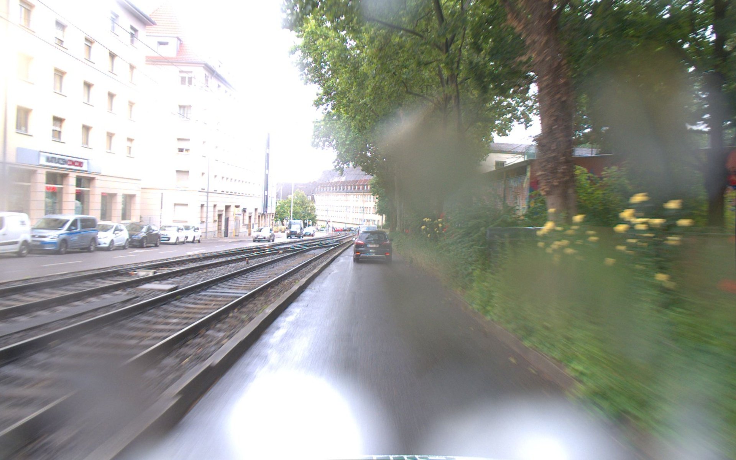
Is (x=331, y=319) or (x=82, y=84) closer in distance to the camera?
(x=331, y=319)

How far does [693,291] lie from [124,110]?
47491mm

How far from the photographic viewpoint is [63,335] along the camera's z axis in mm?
9406

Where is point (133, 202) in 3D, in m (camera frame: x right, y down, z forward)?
(-19.71, -1.86, 50.71)

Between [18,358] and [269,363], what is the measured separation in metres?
3.20

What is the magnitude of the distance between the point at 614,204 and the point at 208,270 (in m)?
14.2

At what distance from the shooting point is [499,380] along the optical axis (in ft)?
23.7

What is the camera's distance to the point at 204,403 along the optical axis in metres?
5.82

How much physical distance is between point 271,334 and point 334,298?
487cm

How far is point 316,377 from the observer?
7.28m

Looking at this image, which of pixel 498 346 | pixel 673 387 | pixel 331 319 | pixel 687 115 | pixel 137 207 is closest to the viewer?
pixel 673 387

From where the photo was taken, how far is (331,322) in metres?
11.2

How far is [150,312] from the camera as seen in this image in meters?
11.3

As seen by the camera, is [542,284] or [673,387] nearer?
[673,387]

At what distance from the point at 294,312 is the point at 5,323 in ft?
16.3

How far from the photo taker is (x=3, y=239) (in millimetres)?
24196

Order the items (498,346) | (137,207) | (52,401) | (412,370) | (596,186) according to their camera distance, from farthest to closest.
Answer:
(137,207)
(596,186)
(498,346)
(412,370)
(52,401)

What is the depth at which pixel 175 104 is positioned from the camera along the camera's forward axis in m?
57.9

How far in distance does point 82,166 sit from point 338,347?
123 ft

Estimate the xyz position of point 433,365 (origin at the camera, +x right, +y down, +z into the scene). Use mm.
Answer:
(767, 1706, 7948)

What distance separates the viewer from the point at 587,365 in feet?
19.3

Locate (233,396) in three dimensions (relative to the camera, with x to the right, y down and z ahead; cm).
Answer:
(-146, 168, 642)

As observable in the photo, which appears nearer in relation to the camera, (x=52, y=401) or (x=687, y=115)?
(x=52, y=401)
